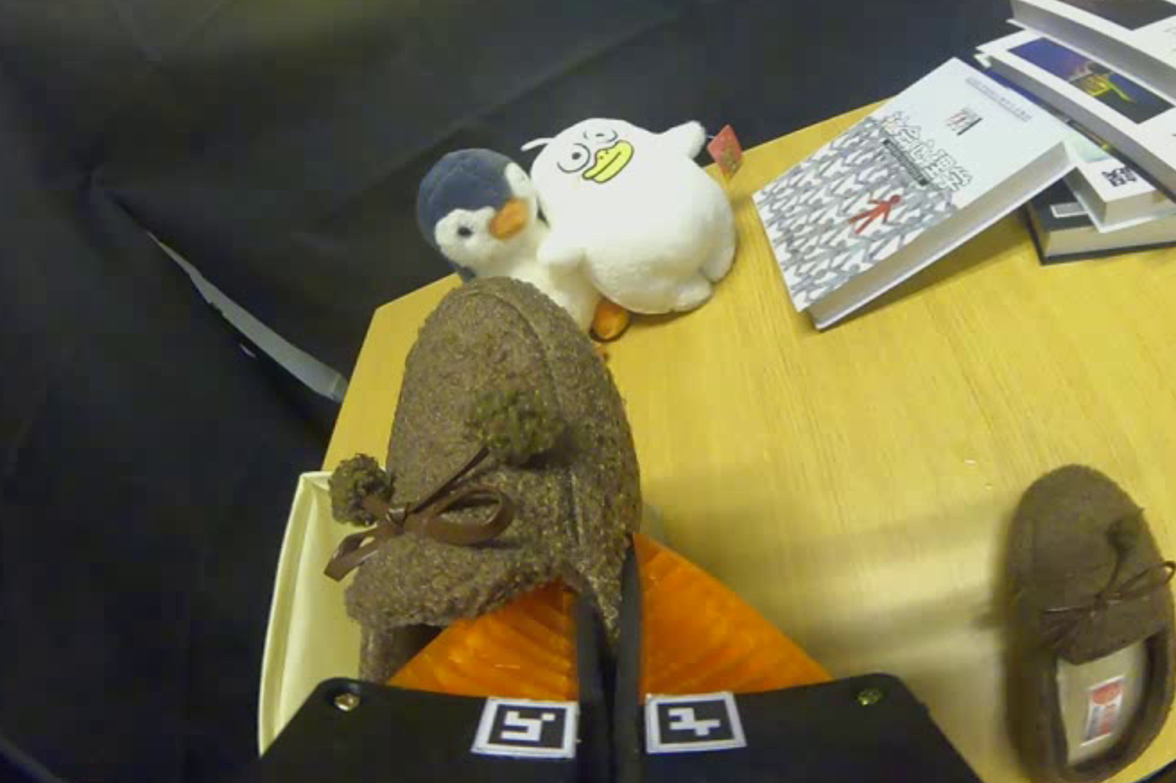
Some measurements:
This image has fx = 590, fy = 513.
Distance from camera: which is greater, the brown woolly shoe @ x=436, y=579 or the white plush @ x=635, y=206?
Options: the brown woolly shoe | the white plush
Answer:
the white plush
How broad is the white plush @ x=635, y=206?
Options: 6 inches | 11 inches
Answer:
6 inches
Could you work out the distance between the patterned book @ x=954, y=153 and the white plush @ x=635, y=206?
Options: 10 inches | 6 inches
Answer:
10 inches
How far is the patterned book @ x=954, y=153 from where the picture was taken?
Options: 15 inches | 30 inches
Answer:
15 inches
